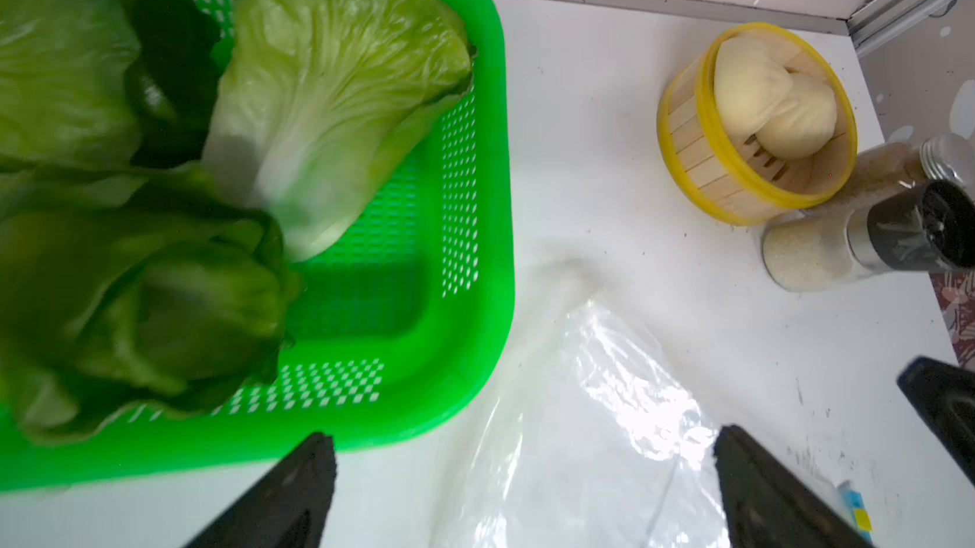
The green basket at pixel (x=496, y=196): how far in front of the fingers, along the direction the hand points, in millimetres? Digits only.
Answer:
136
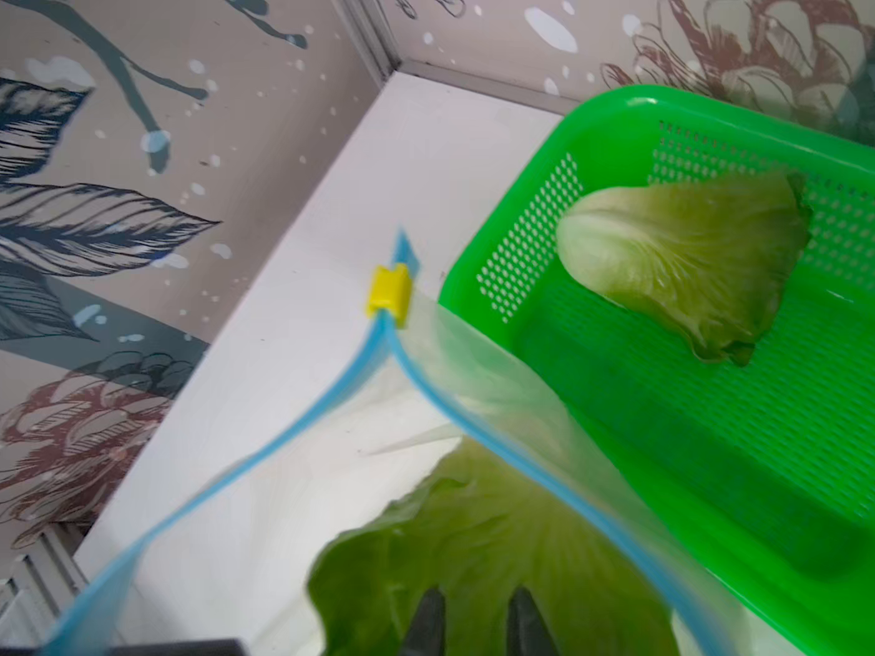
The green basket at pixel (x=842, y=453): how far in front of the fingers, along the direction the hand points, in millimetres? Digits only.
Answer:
190
